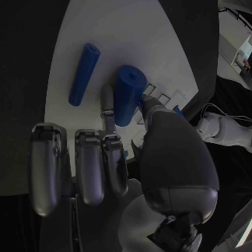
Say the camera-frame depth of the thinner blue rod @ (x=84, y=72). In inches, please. 3.1 inches
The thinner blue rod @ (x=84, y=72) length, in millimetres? 50 millimetres
